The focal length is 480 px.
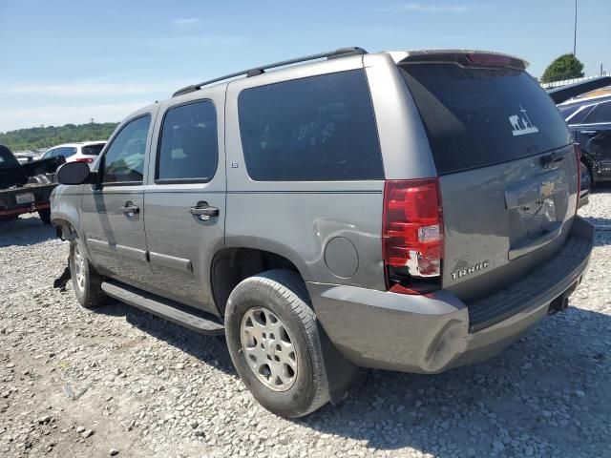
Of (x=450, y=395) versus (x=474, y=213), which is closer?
(x=474, y=213)

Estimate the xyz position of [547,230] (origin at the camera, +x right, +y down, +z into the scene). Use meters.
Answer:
(1.39, 0.01, 2.77)

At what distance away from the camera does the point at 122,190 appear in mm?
3883

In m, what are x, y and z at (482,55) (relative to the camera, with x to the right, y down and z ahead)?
(0.96, -0.94, 2.63)

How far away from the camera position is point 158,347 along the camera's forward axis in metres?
4.05

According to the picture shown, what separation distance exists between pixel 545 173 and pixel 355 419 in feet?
5.86

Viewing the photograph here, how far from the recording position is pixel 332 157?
7.97 feet

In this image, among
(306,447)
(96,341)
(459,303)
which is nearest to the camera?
(459,303)

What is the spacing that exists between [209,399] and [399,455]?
131 cm

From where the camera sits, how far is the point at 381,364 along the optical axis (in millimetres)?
2434

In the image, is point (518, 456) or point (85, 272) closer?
point (518, 456)

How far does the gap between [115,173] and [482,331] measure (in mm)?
3242

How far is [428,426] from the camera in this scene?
2697 millimetres

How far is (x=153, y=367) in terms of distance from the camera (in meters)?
3.70

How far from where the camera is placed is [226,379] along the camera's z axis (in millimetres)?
3414

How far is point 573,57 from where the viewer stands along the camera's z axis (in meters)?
45.2

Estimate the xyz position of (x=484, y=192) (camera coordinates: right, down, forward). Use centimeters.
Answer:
(86, -18, 233)

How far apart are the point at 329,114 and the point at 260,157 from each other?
20.8 inches

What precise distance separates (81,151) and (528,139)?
13455mm

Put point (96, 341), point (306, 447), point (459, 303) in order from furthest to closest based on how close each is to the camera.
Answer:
point (96, 341), point (306, 447), point (459, 303)

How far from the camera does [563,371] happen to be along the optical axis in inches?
122

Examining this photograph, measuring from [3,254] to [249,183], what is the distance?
7796 millimetres
